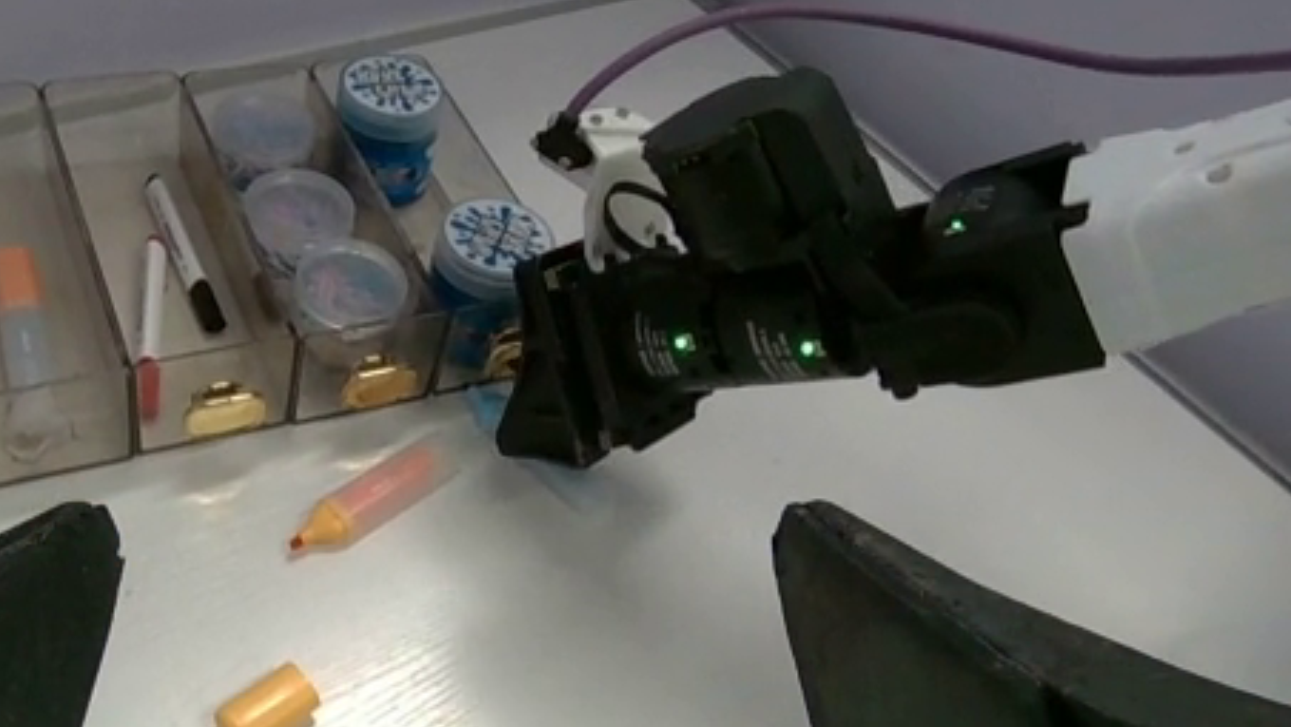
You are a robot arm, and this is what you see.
(1) Any idea how wide the blue cap located at (386, 98) is?
(A) 3.6 inches
(B) 1.7 inches
(C) 5.4 inches
(D) 2.5 inches
Solution: D
(2) Which is closer to the camera if you compare the orange marker located at (411, 471) and the blue cap located at (386, 98)?
(A) the blue cap
(B) the orange marker
Solution: B
